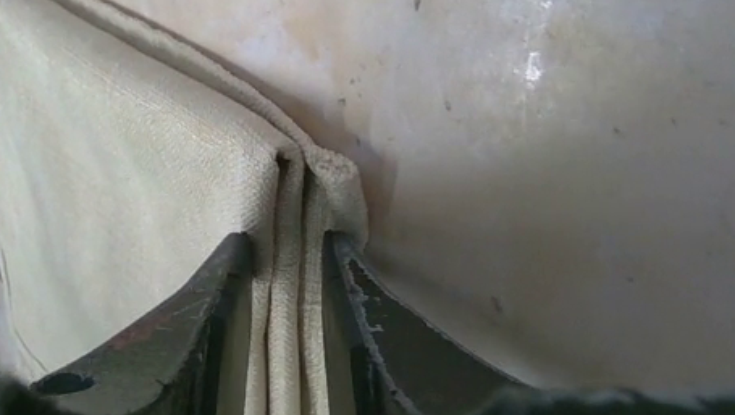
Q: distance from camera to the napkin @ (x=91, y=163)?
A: About 22.6 cm from the camera.
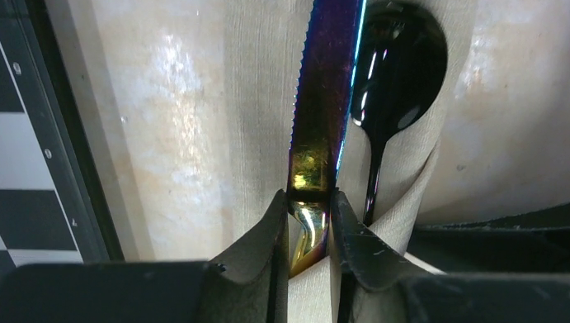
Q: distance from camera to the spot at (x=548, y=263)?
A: About 14.1 cm from the camera.
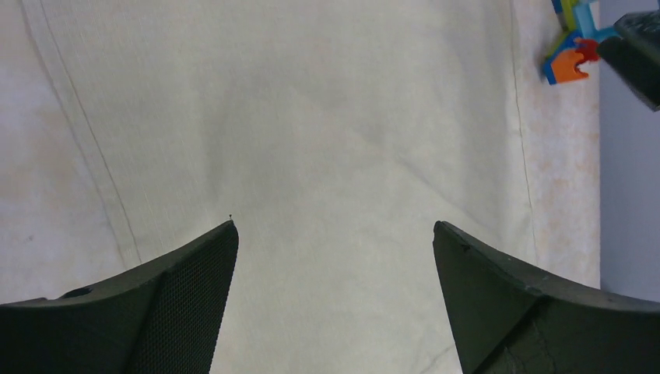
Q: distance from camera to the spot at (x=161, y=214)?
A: About 23.6 cm from the camera.
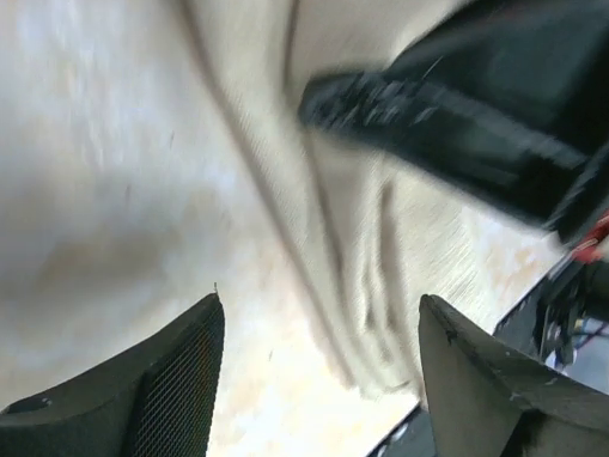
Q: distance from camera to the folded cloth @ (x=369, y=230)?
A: About 20.2 cm from the camera.
